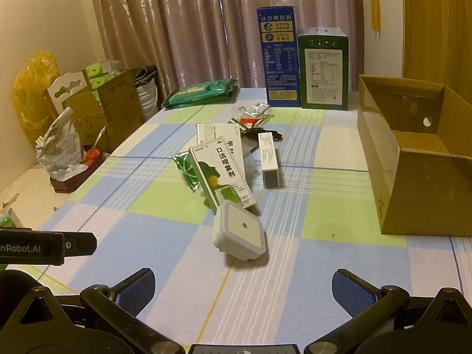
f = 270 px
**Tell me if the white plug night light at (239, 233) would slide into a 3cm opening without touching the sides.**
No.

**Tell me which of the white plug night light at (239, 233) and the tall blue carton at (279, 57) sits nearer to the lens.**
The white plug night light, by the look of it.

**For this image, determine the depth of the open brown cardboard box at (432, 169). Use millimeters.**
About 251mm from the camera.

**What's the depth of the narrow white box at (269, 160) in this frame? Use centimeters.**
About 43.9cm.

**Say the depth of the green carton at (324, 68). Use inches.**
Somewhere near 23.2in.

